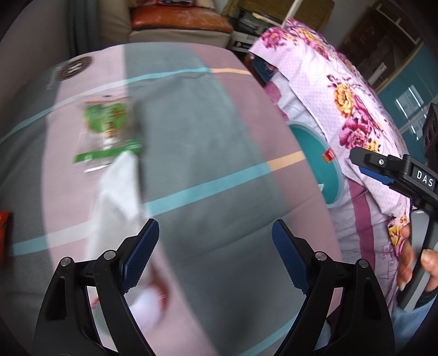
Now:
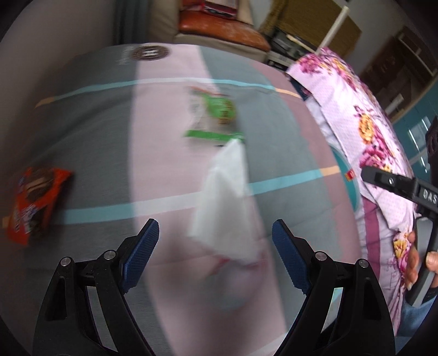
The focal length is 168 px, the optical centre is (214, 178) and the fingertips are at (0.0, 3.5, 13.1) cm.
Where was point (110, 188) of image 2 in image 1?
[32, 223]
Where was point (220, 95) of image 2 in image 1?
[121, 99]
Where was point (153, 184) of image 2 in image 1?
[57, 216]
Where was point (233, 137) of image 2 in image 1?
[125, 149]
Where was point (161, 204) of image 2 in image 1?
[63, 235]
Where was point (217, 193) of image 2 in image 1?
[102, 222]
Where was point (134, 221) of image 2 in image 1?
[48, 252]
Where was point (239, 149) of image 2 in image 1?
[130, 163]
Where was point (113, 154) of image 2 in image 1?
[32, 191]
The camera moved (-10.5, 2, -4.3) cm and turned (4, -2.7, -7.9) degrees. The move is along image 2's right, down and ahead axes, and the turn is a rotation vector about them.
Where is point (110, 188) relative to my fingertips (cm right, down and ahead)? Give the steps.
Match in image 1: (32, 223)
Lens distortion: too large to triangulate
Depth by eye ≈ 14.9 cm
Right of the camera ≈ -10.6 cm
Down from the camera ≈ 1.0 cm
From the fingertips = (right, down, depth) - fingertips = (-10.6, 1.0, 14.9) - (0.0, 3.5, 13.1) = (-10.6, -2.5, 1.8) cm
If I closed now, would that point be between the fingertips? no
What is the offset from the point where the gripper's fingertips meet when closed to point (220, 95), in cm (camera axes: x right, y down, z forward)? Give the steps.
Match in image 1: (121, 99)
Lens distortion: too large to triangulate
Depth by eye ≈ 25.3 cm
Right of the camera ≈ 1.0 cm
Down from the camera ≈ -13.7 cm
From the fingertips = (right, down, depth) - fingertips = (1.0, -13.7, 25.3) - (0.0, 3.5, 13.1) = (1.0, -17.2, 12.2) cm
If I closed now, would that point be between the fingertips? no
